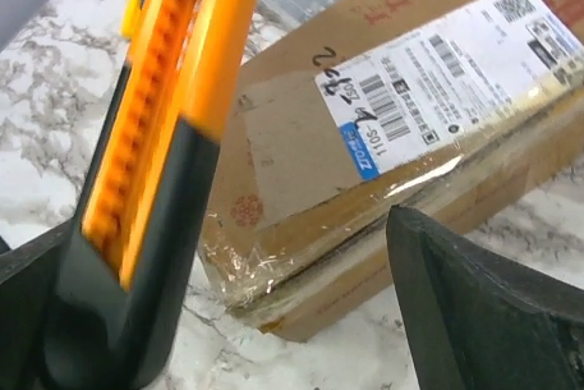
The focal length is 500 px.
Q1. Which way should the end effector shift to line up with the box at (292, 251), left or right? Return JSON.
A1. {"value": "right"}

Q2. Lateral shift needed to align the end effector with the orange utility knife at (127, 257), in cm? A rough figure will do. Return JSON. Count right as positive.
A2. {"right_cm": -2}

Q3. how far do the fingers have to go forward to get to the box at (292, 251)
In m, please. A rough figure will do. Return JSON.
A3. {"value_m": 0.05}

